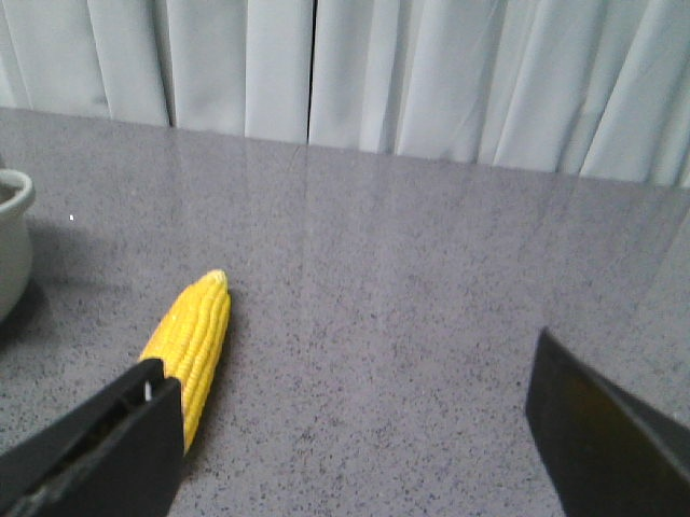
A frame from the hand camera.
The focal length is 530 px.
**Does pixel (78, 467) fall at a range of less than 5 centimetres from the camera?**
no

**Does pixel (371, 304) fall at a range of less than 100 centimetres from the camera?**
yes

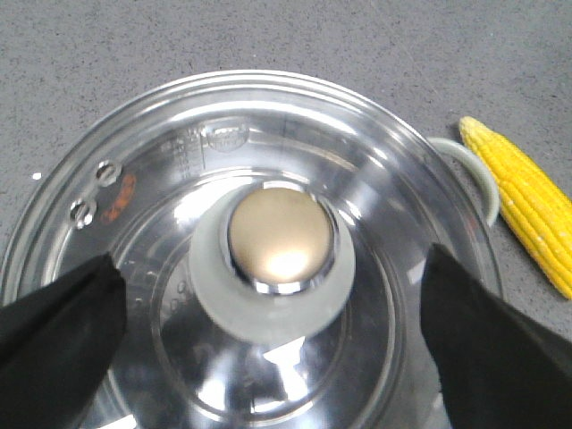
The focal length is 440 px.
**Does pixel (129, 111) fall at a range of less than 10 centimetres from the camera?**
no

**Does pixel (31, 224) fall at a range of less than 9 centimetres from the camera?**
no

